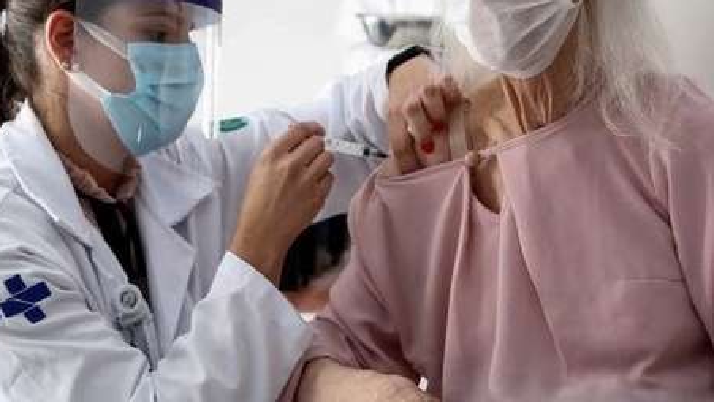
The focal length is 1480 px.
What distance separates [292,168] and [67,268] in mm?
297

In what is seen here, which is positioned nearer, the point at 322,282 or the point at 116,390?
the point at 116,390

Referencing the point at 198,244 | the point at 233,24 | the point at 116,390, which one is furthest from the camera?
the point at 233,24

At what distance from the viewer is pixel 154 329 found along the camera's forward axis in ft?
6.10

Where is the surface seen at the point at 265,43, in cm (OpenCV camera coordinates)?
(-20, -35, 326)

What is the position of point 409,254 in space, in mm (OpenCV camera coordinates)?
(66, 67, 1867)

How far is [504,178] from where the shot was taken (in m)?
1.81

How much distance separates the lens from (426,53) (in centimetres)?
209

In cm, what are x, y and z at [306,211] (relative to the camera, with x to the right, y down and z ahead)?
(-6, 1, 180)

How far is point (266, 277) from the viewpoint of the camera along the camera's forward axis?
175cm

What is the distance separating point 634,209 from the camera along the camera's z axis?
1.71 meters

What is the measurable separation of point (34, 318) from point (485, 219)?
55 centimetres

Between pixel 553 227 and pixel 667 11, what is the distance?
1.41 meters

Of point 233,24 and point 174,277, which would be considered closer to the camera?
point 174,277

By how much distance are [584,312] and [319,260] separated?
71 centimetres

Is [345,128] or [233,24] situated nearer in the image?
[345,128]

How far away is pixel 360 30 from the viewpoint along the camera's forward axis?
9.95ft

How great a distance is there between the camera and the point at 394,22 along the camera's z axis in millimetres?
2771

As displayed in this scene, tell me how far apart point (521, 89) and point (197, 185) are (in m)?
0.47

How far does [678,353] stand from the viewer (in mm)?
1721

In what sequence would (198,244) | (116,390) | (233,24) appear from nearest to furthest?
1. (116,390)
2. (198,244)
3. (233,24)

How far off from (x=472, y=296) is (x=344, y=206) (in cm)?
33

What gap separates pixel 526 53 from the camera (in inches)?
68.9
